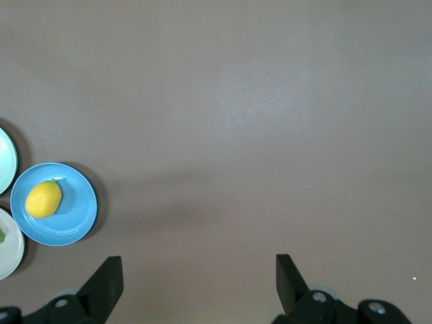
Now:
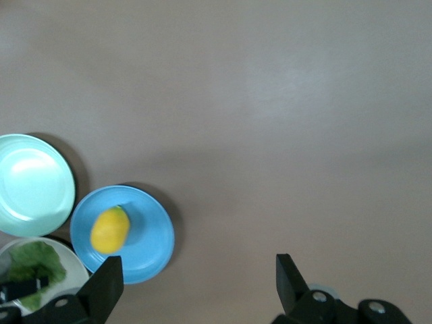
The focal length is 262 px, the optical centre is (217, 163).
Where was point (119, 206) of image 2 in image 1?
[53, 180]
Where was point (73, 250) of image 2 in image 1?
[11, 215]
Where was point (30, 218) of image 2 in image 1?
out of view
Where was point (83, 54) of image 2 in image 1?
[34, 54]
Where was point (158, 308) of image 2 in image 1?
[82, 271]
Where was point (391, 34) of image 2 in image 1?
[275, 62]
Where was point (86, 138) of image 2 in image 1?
[31, 122]
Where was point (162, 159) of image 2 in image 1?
[93, 145]
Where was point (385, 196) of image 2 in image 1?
[269, 188]
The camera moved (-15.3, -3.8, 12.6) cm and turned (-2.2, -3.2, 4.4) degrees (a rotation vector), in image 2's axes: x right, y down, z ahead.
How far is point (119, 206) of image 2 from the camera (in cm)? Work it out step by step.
Match in image 1: (53, 180)
Lens distortion: small
Without the rotation = (53, 180) rotated by (2.2, 3.2, -4.4) degrees = (74, 181)
Disparity in x = 74 − 119 = -45 px
Pixels from centre = 74 − 217 = -143 px
Depth = (focal length × move right − pixels from centre × move ahead) / disparity = (262 × (-15.3) − (-143) × 12.6) / (-45) = (-4008.6 − (-1801.8)) / (-45) = -2206.8 / (-45) = 49.0 cm
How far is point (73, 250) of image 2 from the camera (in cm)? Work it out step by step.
Match in image 1: (11, 215)
Lens distortion: small
Without the rotation = (11, 215) rotated by (2.2, 3.2, -4.4) degrees = (39, 217)
Disparity in x = 39 − 73 = -34 px
Pixels from centre = 39 − 217 = -178 px
Depth = (focal length × move right − pixels from centre × move ahead) / disparity = (262 × (-15.3) − (-178) × 12.6) / (-34) = (-4008.6 − (-2242.8)) / (-34) = -1765.8 / (-34) = 51.9 cm
